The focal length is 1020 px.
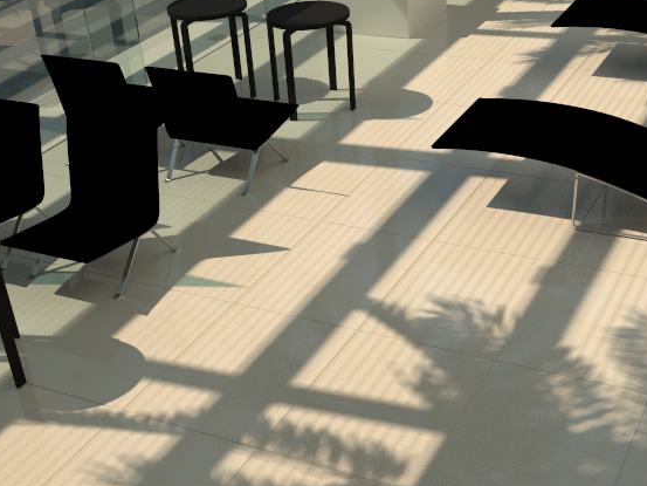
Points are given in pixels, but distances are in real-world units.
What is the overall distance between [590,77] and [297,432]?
5280mm

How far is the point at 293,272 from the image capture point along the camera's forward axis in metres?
6.41

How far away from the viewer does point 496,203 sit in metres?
7.07

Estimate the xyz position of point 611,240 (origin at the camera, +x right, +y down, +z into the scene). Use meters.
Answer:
(1.82, -0.01, 6.50)

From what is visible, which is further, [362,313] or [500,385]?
[362,313]

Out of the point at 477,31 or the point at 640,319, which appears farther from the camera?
the point at 477,31

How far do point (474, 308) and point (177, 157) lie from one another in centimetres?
318

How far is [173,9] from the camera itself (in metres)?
8.91

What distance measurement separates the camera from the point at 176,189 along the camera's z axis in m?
7.62

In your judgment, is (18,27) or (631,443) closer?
(631,443)

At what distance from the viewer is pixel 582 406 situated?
502 cm

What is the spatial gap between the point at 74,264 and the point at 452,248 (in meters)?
2.45

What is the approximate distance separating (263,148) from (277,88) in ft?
3.45

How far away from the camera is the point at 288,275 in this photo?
6.38 meters

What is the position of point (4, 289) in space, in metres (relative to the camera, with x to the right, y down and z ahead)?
(-1.81, 0.27, 5.78)

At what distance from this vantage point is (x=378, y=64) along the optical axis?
972 cm

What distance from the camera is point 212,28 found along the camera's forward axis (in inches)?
406

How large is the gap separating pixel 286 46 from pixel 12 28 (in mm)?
2081

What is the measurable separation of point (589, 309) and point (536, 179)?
175 cm

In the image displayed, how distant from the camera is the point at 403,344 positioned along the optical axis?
5615mm

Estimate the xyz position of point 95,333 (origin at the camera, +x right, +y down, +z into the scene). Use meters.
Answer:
(-1.33, 0.53, 5.93)

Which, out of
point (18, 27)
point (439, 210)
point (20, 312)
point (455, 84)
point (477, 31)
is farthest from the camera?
point (477, 31)

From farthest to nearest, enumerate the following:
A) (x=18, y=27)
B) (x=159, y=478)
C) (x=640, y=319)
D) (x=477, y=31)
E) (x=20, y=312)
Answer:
1. (x=477, y=31)
2. (x=18, y=27)
3. (x=20, y=312)
4. (x=640, y=319)
5. (x=159, y=478)
